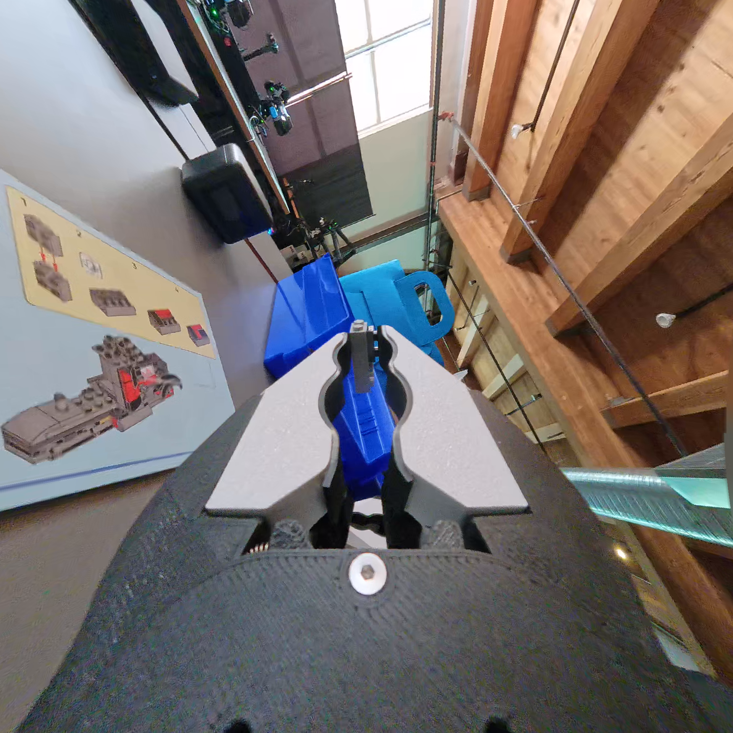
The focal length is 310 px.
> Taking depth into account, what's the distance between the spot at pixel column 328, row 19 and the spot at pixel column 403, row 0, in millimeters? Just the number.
851
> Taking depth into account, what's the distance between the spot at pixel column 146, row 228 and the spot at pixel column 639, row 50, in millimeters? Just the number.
3553
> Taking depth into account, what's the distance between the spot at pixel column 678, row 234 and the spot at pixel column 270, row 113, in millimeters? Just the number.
3071
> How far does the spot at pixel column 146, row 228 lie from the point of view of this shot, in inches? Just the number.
8
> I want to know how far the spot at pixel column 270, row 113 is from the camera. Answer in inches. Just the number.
83
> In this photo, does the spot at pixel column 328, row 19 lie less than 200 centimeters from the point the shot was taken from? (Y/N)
N
